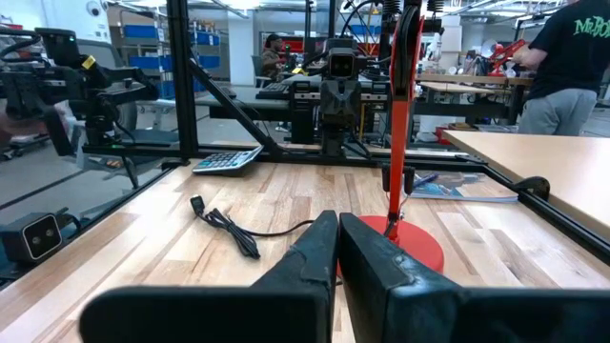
sensor-to-surface at column 478, row 20 distance: 412.1 cm
the surface at column 227, row 267 z distance from camera: 38.3 cm
closer to camera (the surface at column 171, row 169 vs the surface at column 351, row 60): the surface at column 351, row 60
closer: the surface at column 92, row 102 or the surface at column 533, row 153: the surface at column 92, row 102
